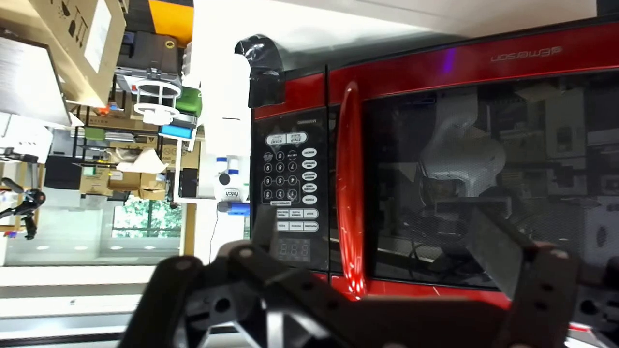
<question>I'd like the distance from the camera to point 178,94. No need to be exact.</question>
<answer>293 cm</answer>
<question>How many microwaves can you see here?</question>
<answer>There is one microwave.</answer>
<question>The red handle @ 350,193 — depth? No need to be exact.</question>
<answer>34 cm</answer>
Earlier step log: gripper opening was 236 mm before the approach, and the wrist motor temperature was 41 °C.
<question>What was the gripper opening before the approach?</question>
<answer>The gripper opening was 236 mm.</answer>
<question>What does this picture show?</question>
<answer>It shows a sideways view of a red and black Emerson microwave with a keypad, a dark gripper in the foreground, and a room with boxes and shelves in the background.</answer>
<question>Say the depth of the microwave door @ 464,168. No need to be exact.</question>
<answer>33 cm</answer>
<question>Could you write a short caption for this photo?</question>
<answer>A robot gripper in front of a red and black microwave, with a cluttered workspace behind it.</answer>
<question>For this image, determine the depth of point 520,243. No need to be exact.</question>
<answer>13 cm</answer>
